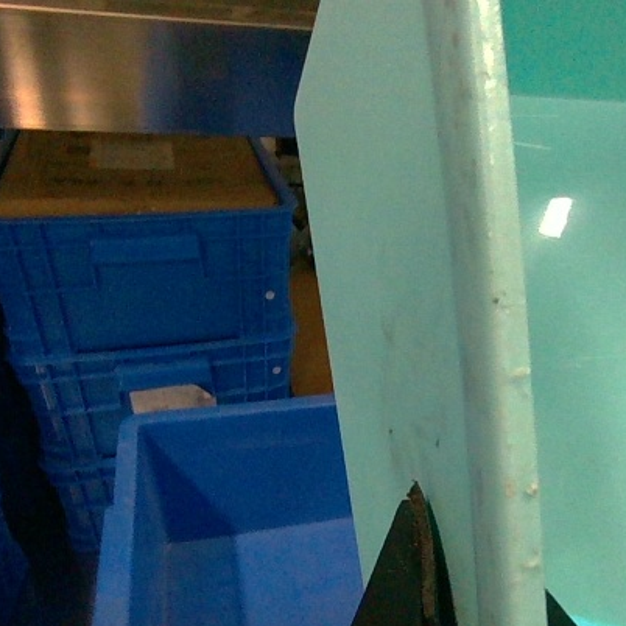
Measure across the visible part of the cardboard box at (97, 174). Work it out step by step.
Actual size ≈ 28.3 cm
Edges: (2, 174), (263, 174)
Size in pixels = 263 - 2 = 261 px
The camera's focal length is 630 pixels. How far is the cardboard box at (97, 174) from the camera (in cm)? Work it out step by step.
Depth = focal length * actual size / size in pixels = 630 * 28.3 / 261 = 68.3 cm
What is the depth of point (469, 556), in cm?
7.3
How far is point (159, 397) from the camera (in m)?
0.75
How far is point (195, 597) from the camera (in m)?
0.63
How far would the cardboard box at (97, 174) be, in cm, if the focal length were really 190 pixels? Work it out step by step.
Depth = focal length * actual size / size in pixels = 190 * 28.3 / 261 = 20.6 cm
